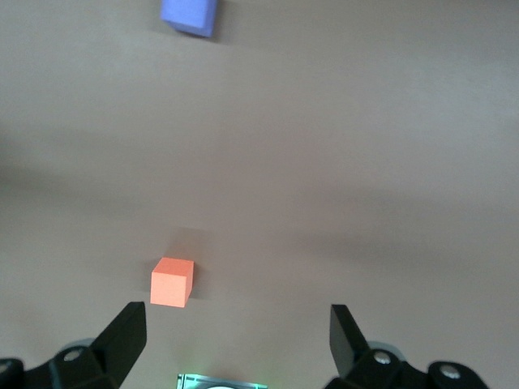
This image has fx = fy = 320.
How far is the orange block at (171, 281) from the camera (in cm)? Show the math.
Actual size ≈ 8.1 cm
Opposite edges: (168, 305), (174, 259)
Size in the image = sqrt((174 - 168)^2 + (305 - 259)^2) = 46 px
Distance from the camera = focal length * actual size / size in the image = 320 * 8.1 / 46 = 56.3 cm
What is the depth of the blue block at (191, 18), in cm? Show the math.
Actual size ≈ 7.7 cm
Opposite edges: (161, 18), (214, 18)
Size in the image = 214 - 161 = 53 px
Distance from the camera = focal length * actual size / size in the image = 320 * 7.7 / 53 = 46.5 cm
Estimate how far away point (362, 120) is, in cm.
51.7
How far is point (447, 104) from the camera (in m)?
0.509
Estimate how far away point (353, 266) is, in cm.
59.0
